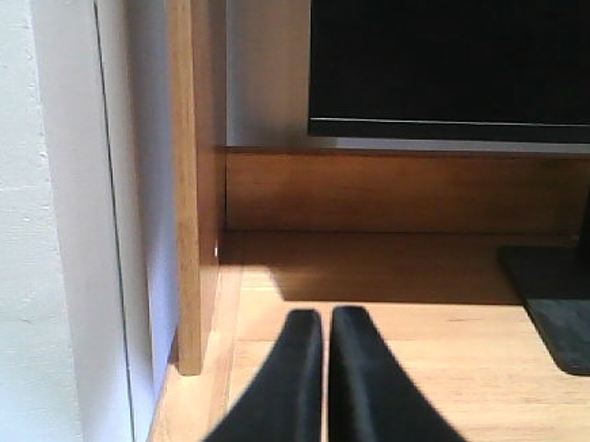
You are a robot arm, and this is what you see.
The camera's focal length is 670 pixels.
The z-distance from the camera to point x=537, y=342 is 50.5 cm.
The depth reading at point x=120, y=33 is 49.6 cm.
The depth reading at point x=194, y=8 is 37.7 cm.
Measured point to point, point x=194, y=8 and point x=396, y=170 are 31.6 cm apart.
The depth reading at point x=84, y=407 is 47.7 cm.
